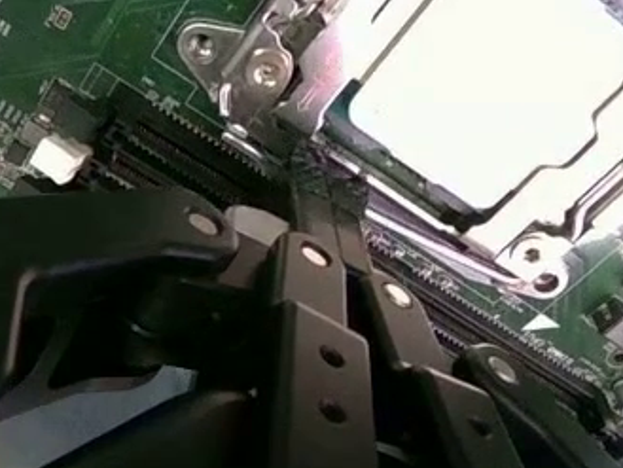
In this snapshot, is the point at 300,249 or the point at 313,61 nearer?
the point at 300,249

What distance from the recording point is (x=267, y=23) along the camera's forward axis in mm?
139

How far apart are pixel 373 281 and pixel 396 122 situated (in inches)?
1.45

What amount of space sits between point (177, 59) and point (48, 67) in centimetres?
2.6

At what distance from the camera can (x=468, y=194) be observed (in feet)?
0.511

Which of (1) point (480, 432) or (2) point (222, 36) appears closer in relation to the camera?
(1) point (480, 432)

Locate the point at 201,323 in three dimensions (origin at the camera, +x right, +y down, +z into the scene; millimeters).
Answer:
(-16, 13, 108)

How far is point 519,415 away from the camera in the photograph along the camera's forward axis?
10.9 centimetres

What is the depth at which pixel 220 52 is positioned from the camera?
5.73 inches

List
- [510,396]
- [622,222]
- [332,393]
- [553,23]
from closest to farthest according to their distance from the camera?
[332,393] → [510,396] → [553,23] → [622,222]

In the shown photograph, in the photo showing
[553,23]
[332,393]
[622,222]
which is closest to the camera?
[332,393]

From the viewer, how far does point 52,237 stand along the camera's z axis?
0.091 m

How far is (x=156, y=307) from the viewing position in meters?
0.104

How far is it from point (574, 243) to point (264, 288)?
8.4cm

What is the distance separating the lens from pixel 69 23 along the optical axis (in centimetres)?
14.2

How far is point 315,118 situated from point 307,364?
0.070 meters

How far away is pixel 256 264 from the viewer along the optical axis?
11.8 centimetres

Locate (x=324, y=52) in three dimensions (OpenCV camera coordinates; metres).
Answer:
(0.002, -0.033, 0.140)

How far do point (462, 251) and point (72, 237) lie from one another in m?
0.099

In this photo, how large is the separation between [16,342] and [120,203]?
0.034 metres

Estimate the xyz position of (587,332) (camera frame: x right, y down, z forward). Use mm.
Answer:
(66, 24, 185)

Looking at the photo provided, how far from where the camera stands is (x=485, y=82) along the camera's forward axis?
14.2 centimetres

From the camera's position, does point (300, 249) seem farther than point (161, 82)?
No
